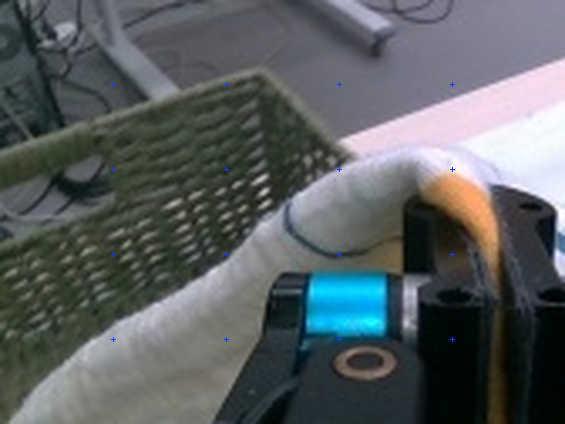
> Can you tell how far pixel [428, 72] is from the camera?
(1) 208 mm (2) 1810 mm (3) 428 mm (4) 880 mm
(2)
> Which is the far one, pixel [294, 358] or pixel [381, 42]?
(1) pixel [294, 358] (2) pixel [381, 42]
(2)
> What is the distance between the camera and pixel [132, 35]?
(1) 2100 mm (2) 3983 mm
(1)
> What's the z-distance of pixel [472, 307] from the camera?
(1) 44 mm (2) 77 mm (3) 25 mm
(2)
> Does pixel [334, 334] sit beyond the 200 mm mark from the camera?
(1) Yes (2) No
(2)
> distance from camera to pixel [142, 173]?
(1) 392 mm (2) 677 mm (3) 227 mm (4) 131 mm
(1)
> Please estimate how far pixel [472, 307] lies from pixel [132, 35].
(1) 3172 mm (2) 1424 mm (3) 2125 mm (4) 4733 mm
(3)
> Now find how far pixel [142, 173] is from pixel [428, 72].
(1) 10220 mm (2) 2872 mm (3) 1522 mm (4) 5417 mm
(3)
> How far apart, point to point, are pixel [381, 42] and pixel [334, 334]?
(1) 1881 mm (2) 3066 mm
(1)
